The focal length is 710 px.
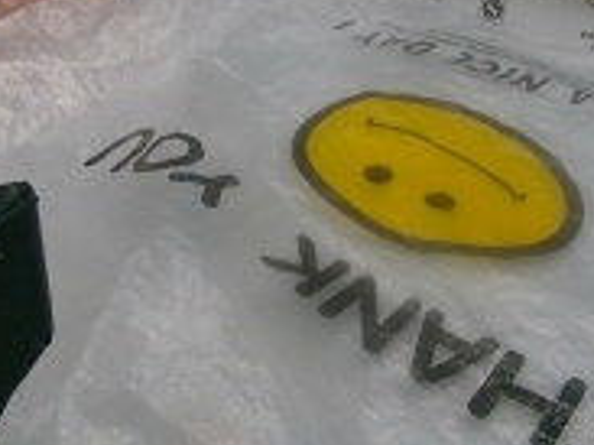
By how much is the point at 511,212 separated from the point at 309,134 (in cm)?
9.2

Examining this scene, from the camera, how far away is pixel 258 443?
0.192m

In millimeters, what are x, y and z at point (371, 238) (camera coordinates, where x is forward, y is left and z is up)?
(246, -26, -5)

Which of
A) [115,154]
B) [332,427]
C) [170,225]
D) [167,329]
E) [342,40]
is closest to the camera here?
[332,427]

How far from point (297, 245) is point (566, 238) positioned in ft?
0.307

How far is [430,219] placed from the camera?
0.253 m

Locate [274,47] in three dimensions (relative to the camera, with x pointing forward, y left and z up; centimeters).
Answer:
(36.1, 1.1, 9.1)

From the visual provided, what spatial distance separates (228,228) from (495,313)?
0.096 m

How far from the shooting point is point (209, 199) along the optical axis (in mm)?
272

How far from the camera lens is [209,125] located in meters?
0.311

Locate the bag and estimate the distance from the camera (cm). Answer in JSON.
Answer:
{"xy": [439, 177], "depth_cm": 27.0}

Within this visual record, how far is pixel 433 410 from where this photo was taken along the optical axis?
0.195 m

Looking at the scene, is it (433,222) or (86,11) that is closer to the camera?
(433,222)

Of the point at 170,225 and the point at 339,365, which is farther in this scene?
the point at 170,225

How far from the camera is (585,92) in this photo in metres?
0.305

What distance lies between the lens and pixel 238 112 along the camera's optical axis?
12.47 inches

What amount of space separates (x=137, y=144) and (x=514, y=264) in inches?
6.46

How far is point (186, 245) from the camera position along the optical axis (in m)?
0.250
